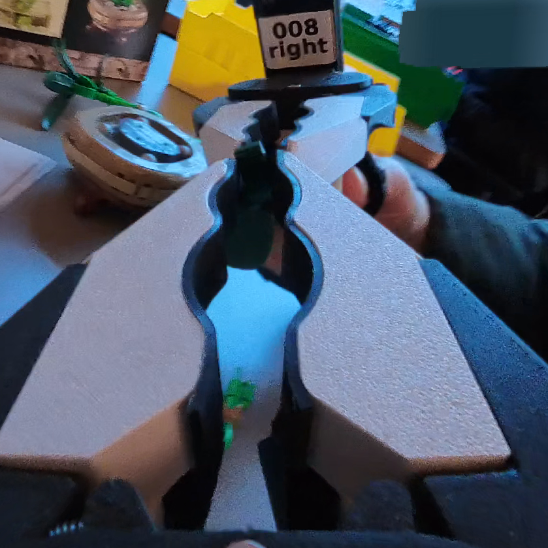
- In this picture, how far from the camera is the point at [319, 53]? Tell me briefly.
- Maybe 10.8 inches.
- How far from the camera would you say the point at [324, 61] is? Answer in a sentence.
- It's about 10.9 inches away.
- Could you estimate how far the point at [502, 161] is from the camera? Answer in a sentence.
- It's about 42.5 inches away.
